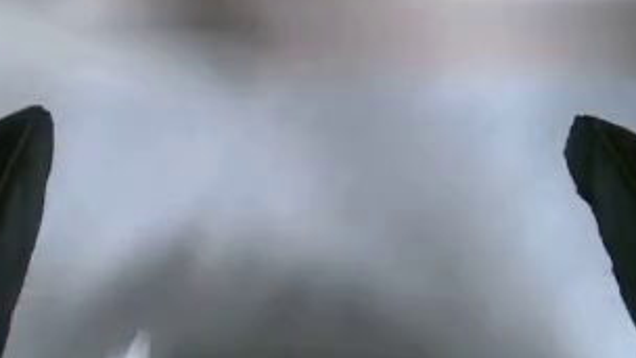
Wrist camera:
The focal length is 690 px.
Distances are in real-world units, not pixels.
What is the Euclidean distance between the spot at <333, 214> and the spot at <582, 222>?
0.238 m

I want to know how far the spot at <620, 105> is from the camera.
0.653 m

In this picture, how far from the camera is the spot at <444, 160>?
0.695 m

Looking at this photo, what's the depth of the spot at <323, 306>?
0.726 m

